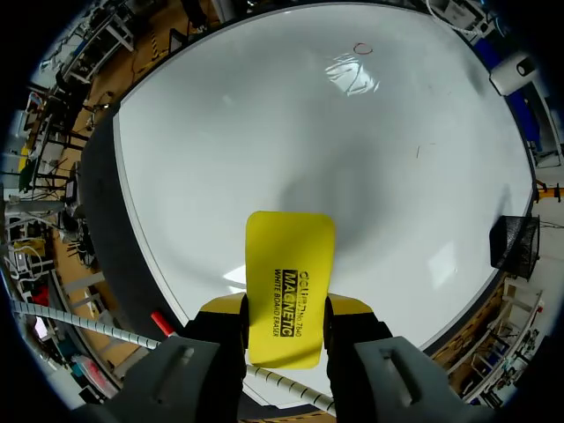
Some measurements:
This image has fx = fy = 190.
- 4cm — is the yellow eraser at column 290, row 283 closer than that to the camera? (Y/N)
= N
- What distance is the surface at column 132, row 158 from the camera at (cm)? Leave out the unit.
= 18
- Work out how far the surface at column 416, row 262 is from the camera's viewpoint. Use cm. Leave out the unit.
= 17
- Compute the depth of the surface at column 237, row 185 in camera coordinates. Use cm. Leave out the unit.
= 17
- Does the surface at column 190, row 98 sit beyond the 10cm mark from the camera? (Y/N)
= Y
- What's the distance from my viewpoint to the surface at column 374, row 268 (cm)? Leave out the unit.
= 17
- Give me the range from the camera to the surface at column 282, row 55. Use cm. Leave out the unit.
= 17
